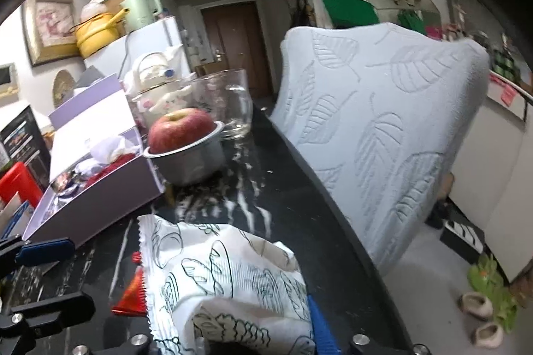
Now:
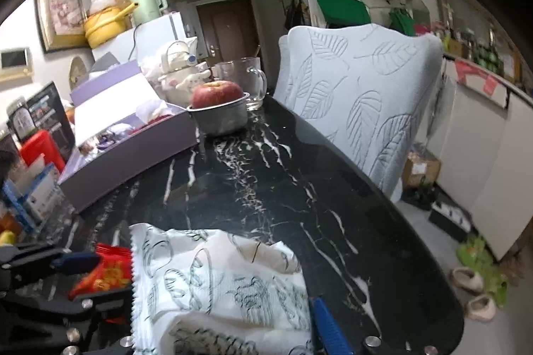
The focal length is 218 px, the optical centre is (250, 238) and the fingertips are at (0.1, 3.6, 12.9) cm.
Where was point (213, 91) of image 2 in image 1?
[169, 130]
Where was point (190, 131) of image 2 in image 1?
[150, 181]
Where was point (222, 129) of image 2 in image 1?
[188, 178]
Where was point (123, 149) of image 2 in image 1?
[78, 203]
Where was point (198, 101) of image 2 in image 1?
[153, 144]
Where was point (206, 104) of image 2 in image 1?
[162, 149]
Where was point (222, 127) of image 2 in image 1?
[187, 176]
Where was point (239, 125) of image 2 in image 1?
[211, 169]
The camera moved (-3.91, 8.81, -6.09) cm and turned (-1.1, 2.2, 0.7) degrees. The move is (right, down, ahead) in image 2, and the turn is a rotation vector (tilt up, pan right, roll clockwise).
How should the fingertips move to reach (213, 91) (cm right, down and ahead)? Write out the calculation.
In image 1: (169, 130)
Lens distortion: large, but it has little effect on this depth
Corrected for the turn = (169, 130) rotated by (1.1, -2.2, -0.7) degrees = (157, 124)
Shift in x = 157 - 213 = -56 px
Pixels from centre = 157 - 250 = -93 px
Depth = (focal length · move right - pixels from centre · move ahead) / shift = (218 · (-3.91) - (-93) · (-6.09)) / (-56) = (-852.38 - 566.37) / (-56) = -1418.75 / (-56) = 25.3 cm
Right of the camera ≈ -5.2 cm
Down from the camera ≈ -20.5 cm
Offset = (right, down, depth) - fingertips = (-5.2, -20.5, 25.3) - (0.1, 3.6, 12.9) = (-5.3, -24.1, 12.4) cm
Is that point where the fingertips would close? no
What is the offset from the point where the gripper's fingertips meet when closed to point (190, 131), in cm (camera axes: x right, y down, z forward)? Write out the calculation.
In image 1: (150, 181)
Lens distortion: large, but it has little effect on this depth
Corrected for the turn = (150, 181) rotated by (1.1, -2.2, -0.7) degrees = (138, 177)
Shift in x = 138 - 190 = -52 px
Pixels from centre = 138 - 250 = -112 px
Depth = (focal length · move right - pixels from centre · move ahead) / shift = (218 · (-3.91) - (-112) · (-6.09)) / (-52) = (-852.38 - 682.08) / (-52) = -1534.46 / (-52) = 29.5 cm
Right of the camera ≈ -9.0 cm
Down from the camera ≈ -16.2 cm
Offset = (right, down, depth) - fingertips = (-9.0, -16.2, 29.5) - (0.1, 3.6, 12.9) = (-9.1, -19.8, 16.6) cm
Is that point where the fingertips would close? no
